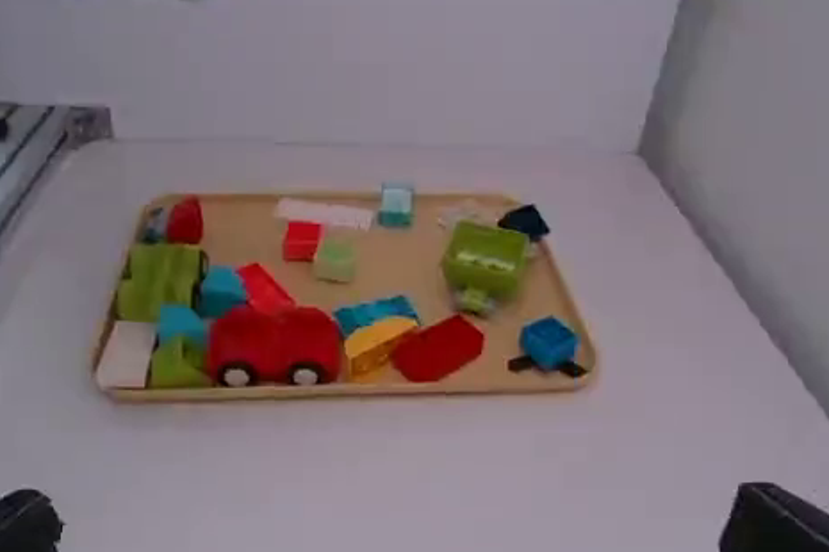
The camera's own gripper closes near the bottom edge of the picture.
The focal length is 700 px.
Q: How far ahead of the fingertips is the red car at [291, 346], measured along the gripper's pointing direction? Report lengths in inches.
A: Approx. 13.9 in
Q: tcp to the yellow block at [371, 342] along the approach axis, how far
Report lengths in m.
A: Approx. 0.360 m
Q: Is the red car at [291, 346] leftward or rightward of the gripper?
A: Left
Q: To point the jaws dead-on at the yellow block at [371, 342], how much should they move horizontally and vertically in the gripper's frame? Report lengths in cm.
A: 1.6 cm to the left, 19.4 cm down
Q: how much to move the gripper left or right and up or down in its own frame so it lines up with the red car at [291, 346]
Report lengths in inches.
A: 2.9 in to the left, 7.6 in down
